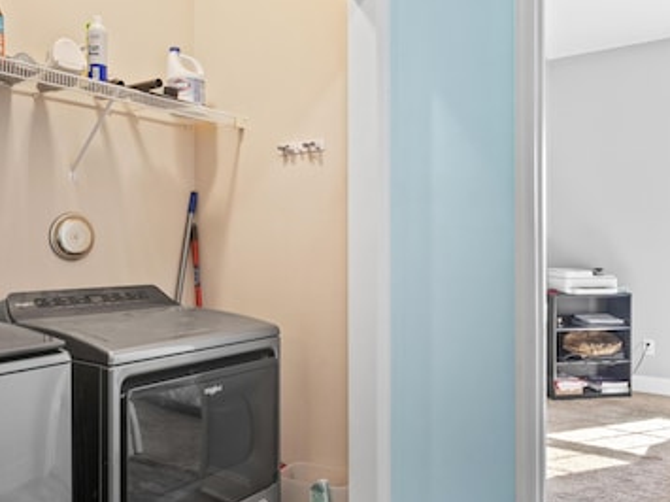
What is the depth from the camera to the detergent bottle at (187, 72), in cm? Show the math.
Edges: (179, 47), (180, 100)
True size parallel to the image plane ≈ 18.9 cm
Apparent size = √((180 - 179)² + (100 - 47)²) = 53 px
Focal length ≈ 650 px
Distance = focal length · true size / apparent size = 650 · 18.9 / 53 = 231.8 cm
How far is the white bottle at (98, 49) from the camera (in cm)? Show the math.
Edges: (96, 16), (97, 81)
True size parallel to the image plane ≈ 20.9 cm
Apparent size = √((97 - 96)² + (81 - 16)²) = 65 px
Distance = focal length · true size / apparent size = 650 · 20.9 / 65 = 209.0 cm
